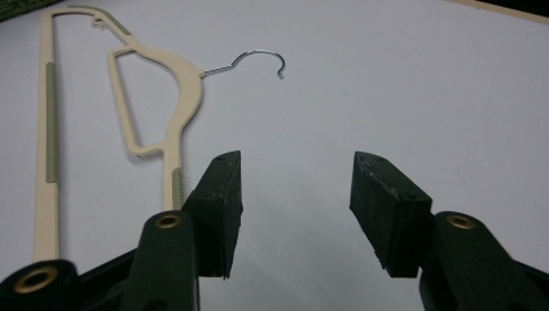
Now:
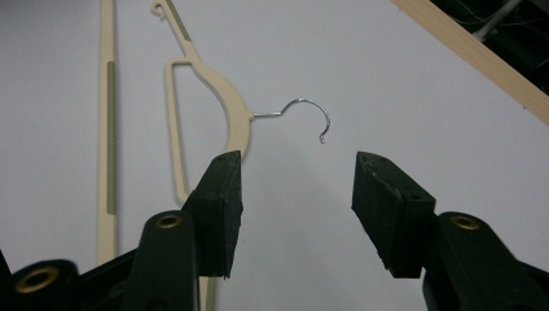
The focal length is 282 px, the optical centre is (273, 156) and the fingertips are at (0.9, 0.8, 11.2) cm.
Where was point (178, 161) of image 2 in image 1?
[128, 124]
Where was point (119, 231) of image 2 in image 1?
[63, 199]
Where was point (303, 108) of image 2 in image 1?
[255, 57]
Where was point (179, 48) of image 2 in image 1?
[120, 42]
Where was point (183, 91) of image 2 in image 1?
[128, 72]
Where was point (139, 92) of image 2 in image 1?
[82, 82]
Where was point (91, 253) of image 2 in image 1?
[31, 222]
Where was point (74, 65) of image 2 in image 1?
[12, 76]
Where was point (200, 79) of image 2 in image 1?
[145, 60]
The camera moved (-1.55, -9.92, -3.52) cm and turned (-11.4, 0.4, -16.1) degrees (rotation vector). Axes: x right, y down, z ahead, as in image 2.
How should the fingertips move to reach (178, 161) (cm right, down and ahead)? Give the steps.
Same point in image 1: (128, 124)
Lens distortion: small
With the camera's turn undone = (128, 124) rotated by (11.4, -0.4, 16.1) degrees = (141, 23)
Parallax in y = 23 - 161 = -138 px
Pixels from centre = 23 - 156 = -133 px
Depth = (focal length * move down - pixels from centre * move ahead) / parallax = (282 * (-9.92) - (-133) * (-3.52)) / (-138) = (-2797.44 - 468.16) / (-138) = -3265.6 / (-138) = 23.7 cm
Right of the camera = (x - centre x) * depth / focal length = (178 - 273) * 23.7 / 282 = -8.0 cm
Down from the camera = (y - centre y) * depth / focal length = (161 - 156) * 23.7 / 282 = 0.4 cm
Offset = (right, down, depth) - fingertips = (-8.0, 0.4, 23.7) - (0.9, 0.8, 11.2) = (-8.9, -0.4, 12.5) cm
Is that point where the fingertips would close? no
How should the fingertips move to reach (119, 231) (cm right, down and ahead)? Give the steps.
Same point in image 1: (63, 199)
Lens distortion: small
With the camera's turn undone = (63, 199) rotated by (11.4, -0.4, 16.1) degrees = (62, 82)
Parallax in y = 82 - 231 = -149 px
Pixels from centre = 82 - 156 = -74 px
Depth = (focal length * move down - pixels from centre * move ahead) / parallax = (282 * (-9.92) - (-74) * (-3.52)) / (-149) = (-2797.44 - 260.48) / (-149) = -3057.92 / (-149) = 20.5 cm
Right of the camera = (x - centre x) * depth / focal length = (119 - 273) * 20.5 / 282 = -11.2 cm
Down from the camera = (y - centre y) * depth / focal length = (231 - 156) * 20.5 / 282 = 5.5 cm
Offset = (right, down, depth) - fingertips = (-11.2, 5.5, 20.5) - (0.9, 0.8, 11.2) = (-12.1, 4.7, 9.3) cm
Is that point where the fingertips would close? no
